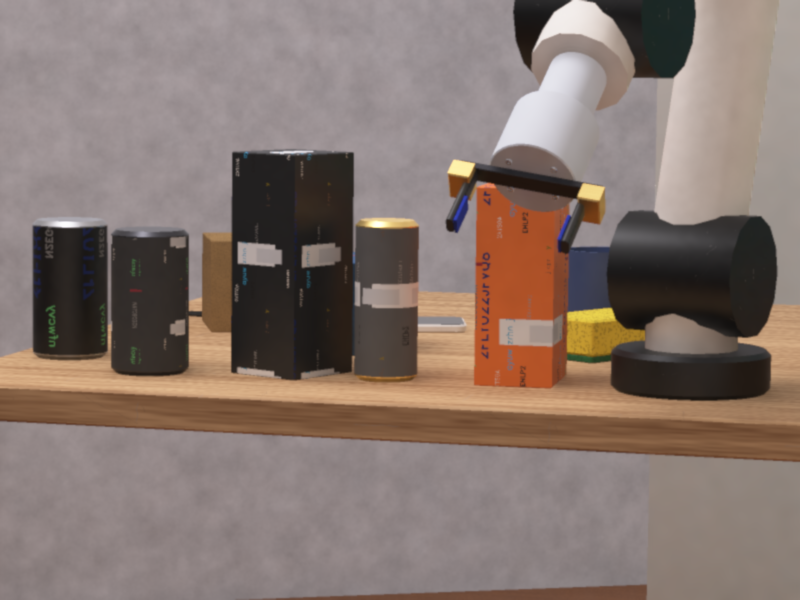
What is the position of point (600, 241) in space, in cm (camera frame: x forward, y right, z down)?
(516.0, 39.1, -11.4)

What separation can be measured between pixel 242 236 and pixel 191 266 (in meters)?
2.77

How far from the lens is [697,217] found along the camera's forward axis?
83.92 inches

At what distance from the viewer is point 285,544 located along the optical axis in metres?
5.08

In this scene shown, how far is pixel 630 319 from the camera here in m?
2.16

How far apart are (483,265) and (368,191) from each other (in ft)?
9.46

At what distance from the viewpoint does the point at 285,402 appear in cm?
209.8

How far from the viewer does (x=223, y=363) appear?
231.2cm

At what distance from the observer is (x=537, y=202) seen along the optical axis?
1.93m

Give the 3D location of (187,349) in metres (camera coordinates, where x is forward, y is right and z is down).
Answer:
(2.241, -0.180, 0.042)

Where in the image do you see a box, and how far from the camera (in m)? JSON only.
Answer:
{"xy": [519, 294], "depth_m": 2.171}

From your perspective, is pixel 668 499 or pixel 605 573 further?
pixel 605 573

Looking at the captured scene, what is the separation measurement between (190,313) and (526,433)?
708 millimetres

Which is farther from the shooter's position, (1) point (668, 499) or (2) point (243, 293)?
(1) point (668, 499)

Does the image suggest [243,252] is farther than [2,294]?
No

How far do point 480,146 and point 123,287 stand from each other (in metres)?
2.91

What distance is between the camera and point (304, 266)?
7.230 feet

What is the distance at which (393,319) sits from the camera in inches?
86.22
